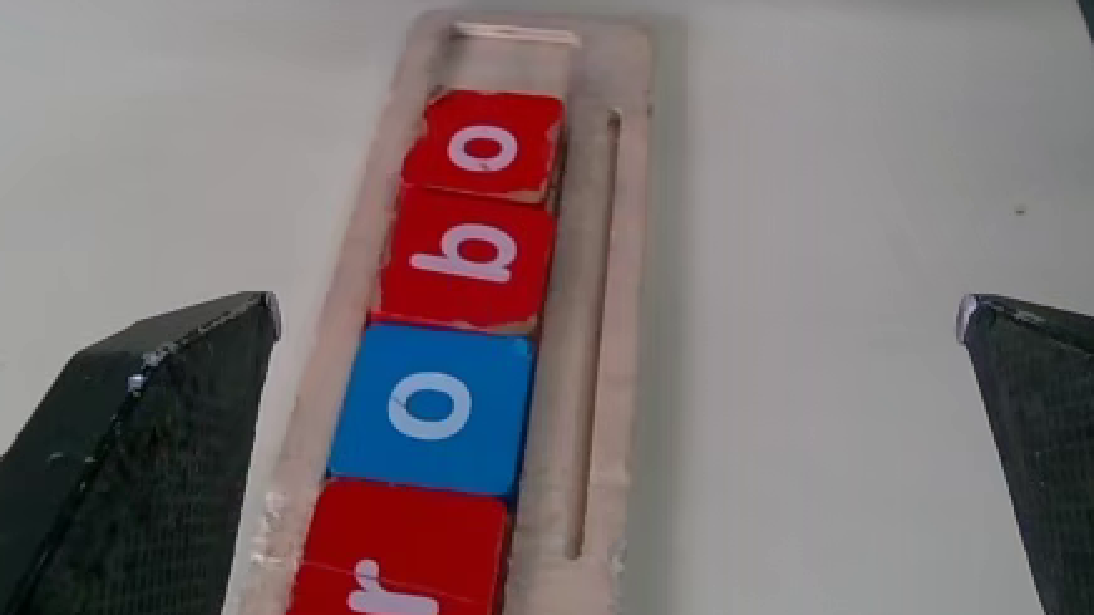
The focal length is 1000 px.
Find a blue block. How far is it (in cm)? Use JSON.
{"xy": [435, 407], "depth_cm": 17.0}
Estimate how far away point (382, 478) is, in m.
0.161
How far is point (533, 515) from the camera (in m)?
0.163
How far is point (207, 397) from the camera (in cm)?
8.2
